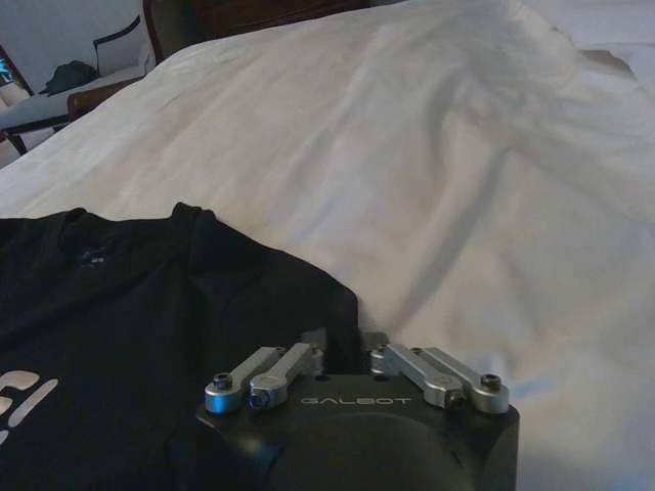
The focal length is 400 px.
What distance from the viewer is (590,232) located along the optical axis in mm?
270

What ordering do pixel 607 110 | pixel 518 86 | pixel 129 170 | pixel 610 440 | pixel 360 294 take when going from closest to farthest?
1. pixel 610 440
2. pixel 360 294
3. pixel 607 110
4. pixel 518 86
5. pixel 129 170

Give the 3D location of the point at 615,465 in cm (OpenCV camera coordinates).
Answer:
(11.3, 8.3, 15.3)

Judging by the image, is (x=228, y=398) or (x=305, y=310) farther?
(x=305, y=310)

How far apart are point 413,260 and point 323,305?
2.83 inches

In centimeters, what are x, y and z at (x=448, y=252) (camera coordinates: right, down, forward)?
(8.9, 0.2, 28.2)

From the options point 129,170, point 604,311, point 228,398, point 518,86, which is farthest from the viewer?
point 129,170

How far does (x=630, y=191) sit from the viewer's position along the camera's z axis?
0.971 feet

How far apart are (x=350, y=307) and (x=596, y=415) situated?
0.457ft

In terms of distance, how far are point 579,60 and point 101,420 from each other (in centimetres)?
60.6

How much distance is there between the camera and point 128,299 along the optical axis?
330 mm

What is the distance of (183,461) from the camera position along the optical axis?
20.7cm

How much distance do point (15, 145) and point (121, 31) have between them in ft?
4.17

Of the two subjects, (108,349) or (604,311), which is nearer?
(604,311)

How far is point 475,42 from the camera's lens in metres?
0.59

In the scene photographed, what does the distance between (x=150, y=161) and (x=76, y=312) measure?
30.3 centimetres

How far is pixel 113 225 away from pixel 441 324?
355 mm

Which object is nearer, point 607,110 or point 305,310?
point 305,310

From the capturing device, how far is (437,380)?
135mm

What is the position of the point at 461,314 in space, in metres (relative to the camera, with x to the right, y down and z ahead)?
(0.083, 0.039, 0.239)

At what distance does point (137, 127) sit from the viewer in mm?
700

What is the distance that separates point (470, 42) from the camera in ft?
1.95

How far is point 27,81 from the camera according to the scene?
361.9cm
